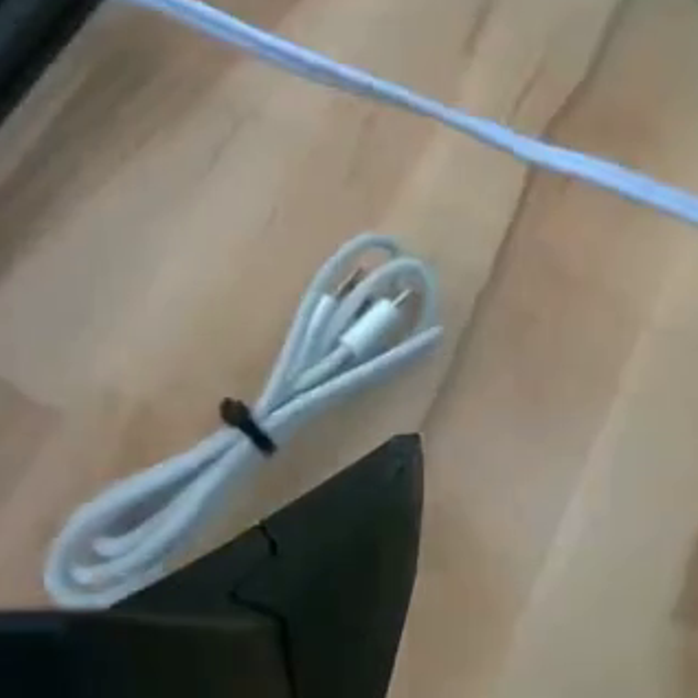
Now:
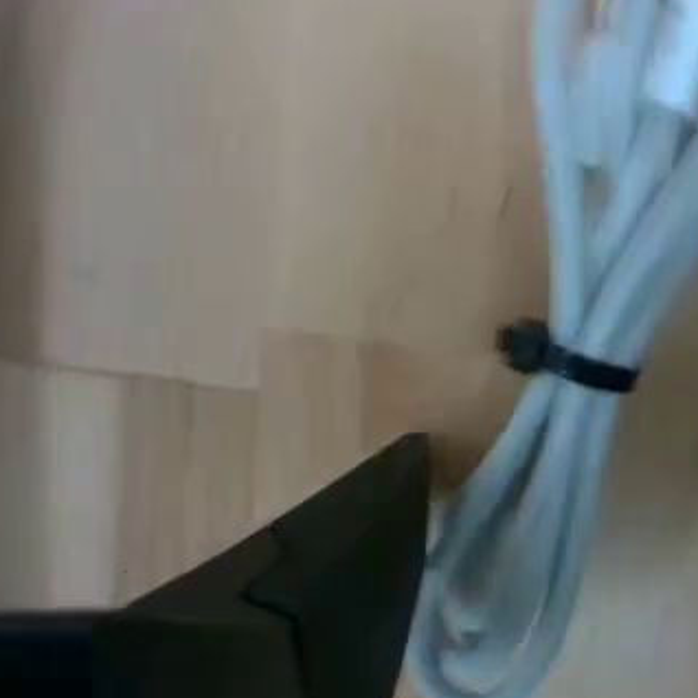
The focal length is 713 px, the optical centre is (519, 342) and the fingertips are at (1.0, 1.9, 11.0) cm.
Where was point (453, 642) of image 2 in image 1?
[85, 556]
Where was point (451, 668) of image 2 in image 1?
[77, 572]
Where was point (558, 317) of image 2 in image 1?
[259, 403]
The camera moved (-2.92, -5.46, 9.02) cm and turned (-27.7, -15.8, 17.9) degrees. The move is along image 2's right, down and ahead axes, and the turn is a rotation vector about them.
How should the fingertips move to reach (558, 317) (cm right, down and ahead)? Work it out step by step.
Match in image 1: (259, 403)
Lens distortion: small
Without the rotation = (259, 403) rotated by (27.7, 15.8, -17.9) degrees = (435, 102)
Shift in y = 102 − 317 = -215 px
Pixels from centre = 102 − 342 = -240 px
Depth = (focal length × move down − pixels from centre × move ahead) ÷ shift = (713 × (-5.46) − (-240) × 9.02) ÷ (-215) = (-3892.98 − (-2164.8)) ÷ (-215) = -1728.18 ÷ (-215) = 8.0 cm
Right of the camera = (x − centre x) × depth ÷ focal length = (558 − 519) × 8.0 ÷ 713 = 0.4 cm
Down from the camera = (y − centre y) × depth ÷ focal length = (317 − 342) × 8.0 ÷ 713 = -0.3 cm
Offset = (right, down, depth) − fingertips = (0.4, -0.3, 8.0) − (1.0, 1.9, 11.0) = (-0.6, -2.2, -3.0) cm
If I closed now, would that point be between the fingertips? no
